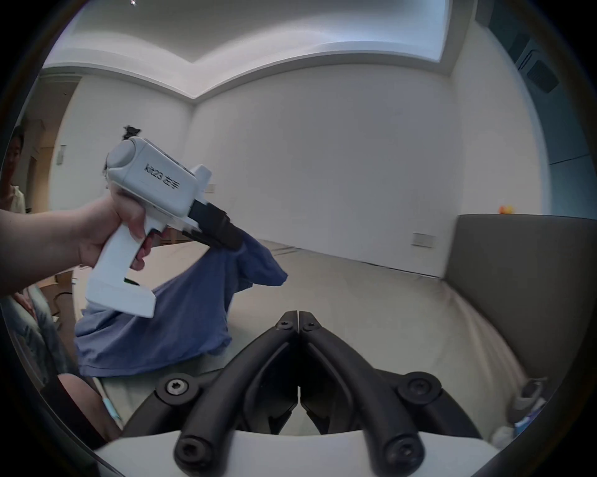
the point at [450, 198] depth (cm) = 102.9
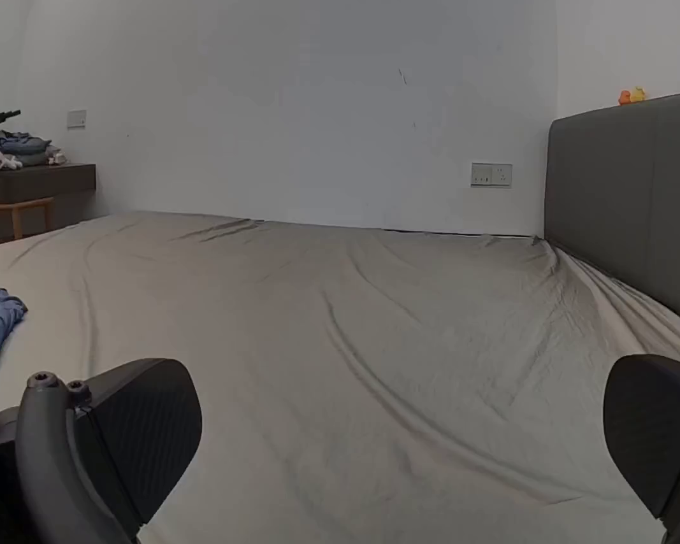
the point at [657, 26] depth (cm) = 47.3
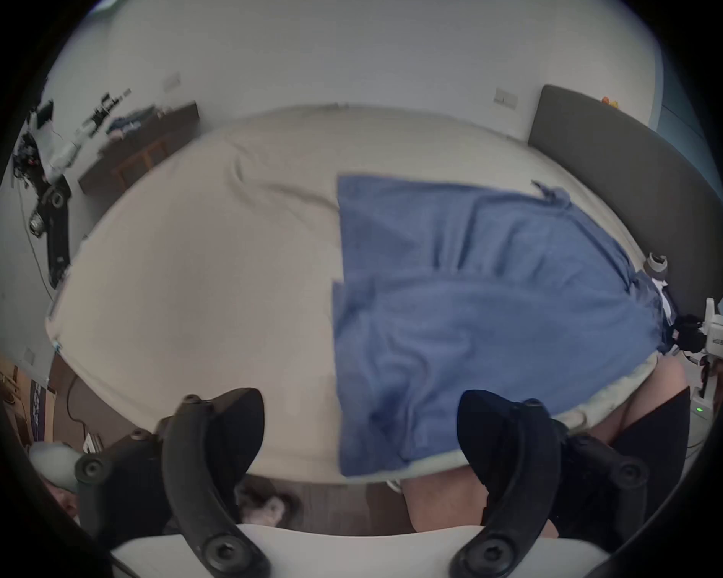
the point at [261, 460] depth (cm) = 11.7
